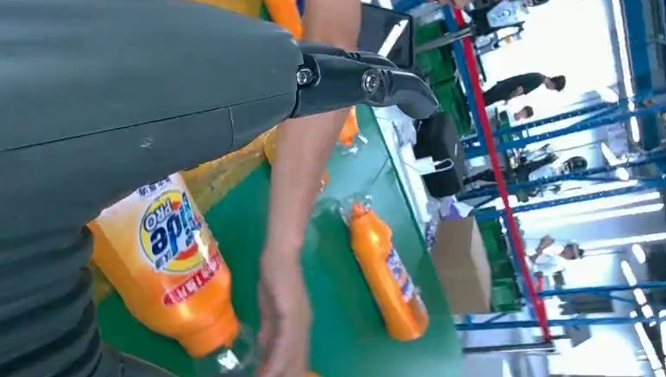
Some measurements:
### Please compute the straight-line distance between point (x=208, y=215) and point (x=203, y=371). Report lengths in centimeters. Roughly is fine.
15

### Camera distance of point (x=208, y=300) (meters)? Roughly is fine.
0.31

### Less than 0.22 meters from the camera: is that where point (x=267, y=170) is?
No

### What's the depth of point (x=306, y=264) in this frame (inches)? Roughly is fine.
21

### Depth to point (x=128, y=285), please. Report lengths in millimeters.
272

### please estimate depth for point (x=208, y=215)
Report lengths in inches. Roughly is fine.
16

